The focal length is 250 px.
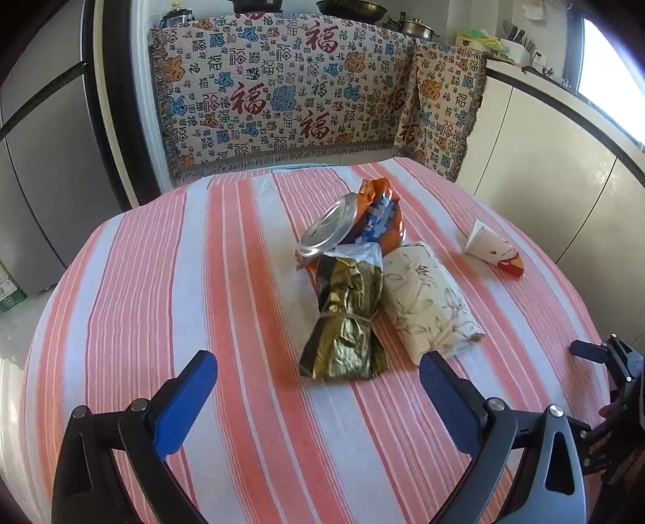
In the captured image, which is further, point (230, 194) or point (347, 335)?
point (230, 194)

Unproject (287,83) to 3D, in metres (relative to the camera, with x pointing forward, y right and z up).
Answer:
(0.618, -0.096, 0.640)

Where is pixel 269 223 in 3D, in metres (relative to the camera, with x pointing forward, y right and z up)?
(0.227, -0.045, 0.052)

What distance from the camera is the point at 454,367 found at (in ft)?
0.486

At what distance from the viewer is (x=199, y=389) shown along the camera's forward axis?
8.7cm

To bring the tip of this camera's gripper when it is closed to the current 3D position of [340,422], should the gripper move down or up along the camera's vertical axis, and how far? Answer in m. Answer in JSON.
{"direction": "down", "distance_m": 0.048}

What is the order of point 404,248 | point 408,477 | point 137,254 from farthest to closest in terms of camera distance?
point 137,254
point 404,248
point 408,477

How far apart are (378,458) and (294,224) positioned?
0.201 metres

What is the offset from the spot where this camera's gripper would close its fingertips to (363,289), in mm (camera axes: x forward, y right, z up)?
(13, 28, 29)

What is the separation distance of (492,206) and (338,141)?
64.7 cm

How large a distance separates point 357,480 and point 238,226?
22.4 cm

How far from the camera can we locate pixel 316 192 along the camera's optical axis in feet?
0.869

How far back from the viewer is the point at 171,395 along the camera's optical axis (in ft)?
0.229

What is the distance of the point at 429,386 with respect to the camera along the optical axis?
0.309 ft

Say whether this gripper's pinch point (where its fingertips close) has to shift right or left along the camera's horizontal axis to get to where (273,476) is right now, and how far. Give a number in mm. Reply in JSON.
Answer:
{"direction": "left", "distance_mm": 23}

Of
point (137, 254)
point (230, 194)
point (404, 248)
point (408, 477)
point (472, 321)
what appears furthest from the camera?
point (230, 194)

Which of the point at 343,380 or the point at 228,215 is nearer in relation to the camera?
the point at 343,380

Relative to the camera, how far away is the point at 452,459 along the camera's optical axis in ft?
0.349

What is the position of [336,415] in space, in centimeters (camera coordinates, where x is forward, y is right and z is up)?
(12.7, 1.1, -7.9)

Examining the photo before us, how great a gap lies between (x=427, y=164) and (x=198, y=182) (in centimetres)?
95.4

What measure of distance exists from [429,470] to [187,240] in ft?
0.863

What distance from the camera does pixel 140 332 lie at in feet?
0.476

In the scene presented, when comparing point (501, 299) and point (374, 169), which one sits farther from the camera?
point (374, 169)

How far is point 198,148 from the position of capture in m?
0.680

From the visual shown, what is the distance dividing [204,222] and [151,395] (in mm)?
168

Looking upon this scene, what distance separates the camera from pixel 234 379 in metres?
0.136

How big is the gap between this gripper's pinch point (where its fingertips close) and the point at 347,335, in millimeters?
18
